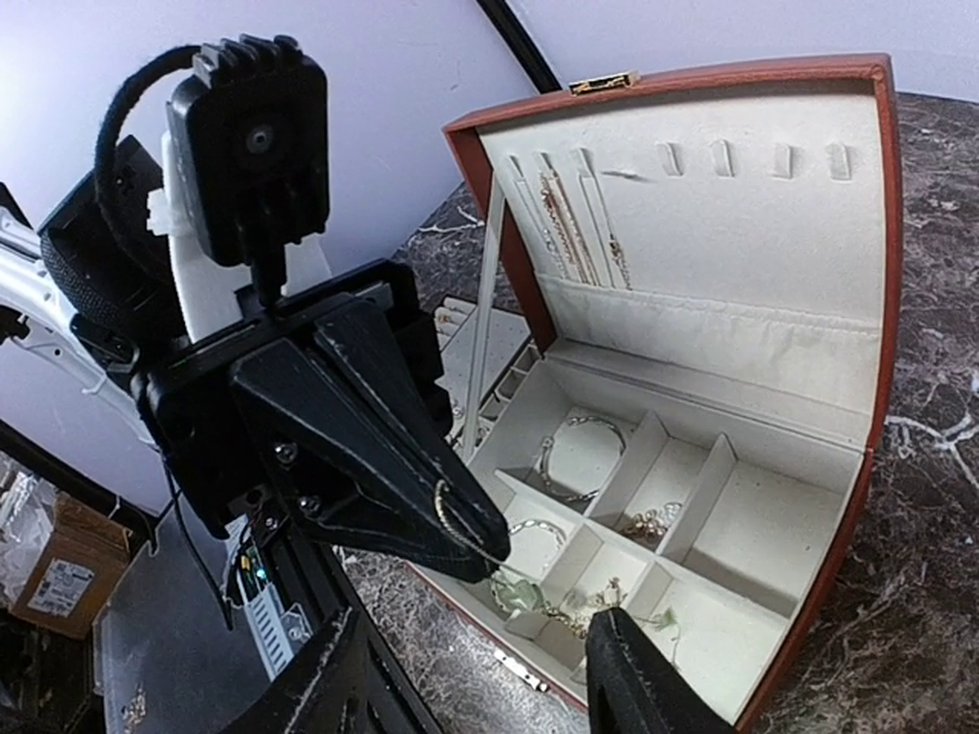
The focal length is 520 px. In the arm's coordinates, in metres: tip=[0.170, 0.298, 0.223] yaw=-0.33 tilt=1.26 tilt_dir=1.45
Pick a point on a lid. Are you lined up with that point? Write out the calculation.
Lid: at (701, 225)
Spot straight below the gripper: (693, 699)
Error right in the image ≈ 0.081 m
Error up in the image ≈ 0.175 m
Image right, in the arm's axes = (cos(yaw), sin(yaw)) = (cos(-0.33), sin(-0.33)) = (0.946, -0.324)
Image up, in the arm's axes = (-sin(yaw), cos(yaw)) = (0.324, 0.946)
Move = error right × image right + error up × image up = 0.081 × (0.946, -0.324) + 0.175 × (0.324, 0.946) = (0.133, 0.139) m
New position = tip + move = (0.170, 0.298) + (0.133, 0.139) = (0.303, 0.437) m
Length of the move = √(0.133² + 0.139²) = 0.192 m
Lined up (within 0.02 m)? 0.192 ≥ 0.02, so no
